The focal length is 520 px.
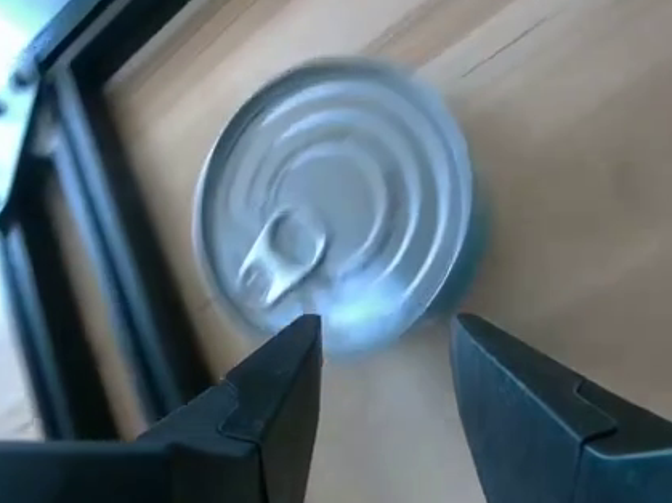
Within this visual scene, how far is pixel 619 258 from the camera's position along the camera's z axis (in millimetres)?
137

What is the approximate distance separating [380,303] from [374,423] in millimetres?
55

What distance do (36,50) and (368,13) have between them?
0.15m

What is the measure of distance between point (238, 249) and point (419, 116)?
0.210 feet

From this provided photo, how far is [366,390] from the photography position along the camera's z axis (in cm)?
16.8

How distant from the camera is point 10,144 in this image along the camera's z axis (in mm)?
223

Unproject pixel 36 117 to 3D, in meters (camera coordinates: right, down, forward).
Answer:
(-0.130, -0.058, 0.226)

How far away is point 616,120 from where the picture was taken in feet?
0.46

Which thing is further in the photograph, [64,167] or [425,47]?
[64,167]

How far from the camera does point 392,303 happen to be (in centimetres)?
12.9

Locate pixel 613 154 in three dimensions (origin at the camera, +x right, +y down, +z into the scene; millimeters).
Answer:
(76, -27, 140)

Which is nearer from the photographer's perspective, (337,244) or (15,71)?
(337,244)

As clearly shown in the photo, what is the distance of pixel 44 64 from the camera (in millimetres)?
226

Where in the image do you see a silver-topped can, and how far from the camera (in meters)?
(334, 197), 0.140 meters

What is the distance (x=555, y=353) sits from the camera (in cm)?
14.3

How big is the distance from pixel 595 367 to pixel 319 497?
0.10 meters

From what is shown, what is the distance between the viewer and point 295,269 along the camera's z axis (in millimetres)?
142

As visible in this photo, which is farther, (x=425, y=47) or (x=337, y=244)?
(x=425, y=47)
